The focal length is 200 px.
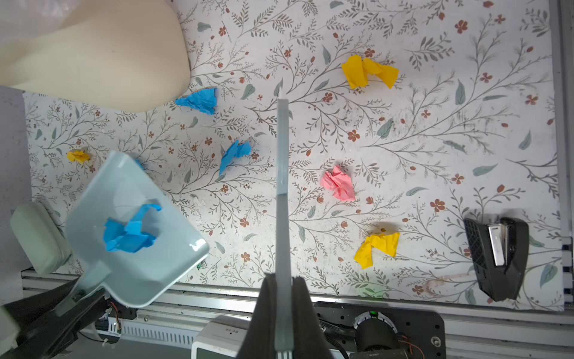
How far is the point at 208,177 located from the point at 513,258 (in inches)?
19.30

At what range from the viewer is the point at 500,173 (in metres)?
0.288

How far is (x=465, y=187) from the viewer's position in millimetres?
299

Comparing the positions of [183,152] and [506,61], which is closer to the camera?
[506,61]

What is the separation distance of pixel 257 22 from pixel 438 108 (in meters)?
0.340

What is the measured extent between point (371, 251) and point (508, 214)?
196 mm

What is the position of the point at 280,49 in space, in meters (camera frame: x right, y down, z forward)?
(-0.008, -0.213, 0.364)

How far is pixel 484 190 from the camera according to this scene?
29.4 cm

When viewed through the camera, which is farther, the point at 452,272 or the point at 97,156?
the point at 97,156

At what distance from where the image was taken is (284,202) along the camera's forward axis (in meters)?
0.108

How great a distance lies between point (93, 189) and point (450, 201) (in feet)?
1.511

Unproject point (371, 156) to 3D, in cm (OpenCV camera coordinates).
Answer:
(14.3, -2.9, 33.2)

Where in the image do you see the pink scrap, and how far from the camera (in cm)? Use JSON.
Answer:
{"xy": [338, 183], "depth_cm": 33.3}

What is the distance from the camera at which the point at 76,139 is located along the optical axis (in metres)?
0.502

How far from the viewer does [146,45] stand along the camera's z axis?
300mm

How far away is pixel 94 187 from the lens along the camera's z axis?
0.678 ft

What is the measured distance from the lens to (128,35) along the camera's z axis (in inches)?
10.62

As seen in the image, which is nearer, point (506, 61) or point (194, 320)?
point (506, 61)

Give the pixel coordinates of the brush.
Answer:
[282,156]
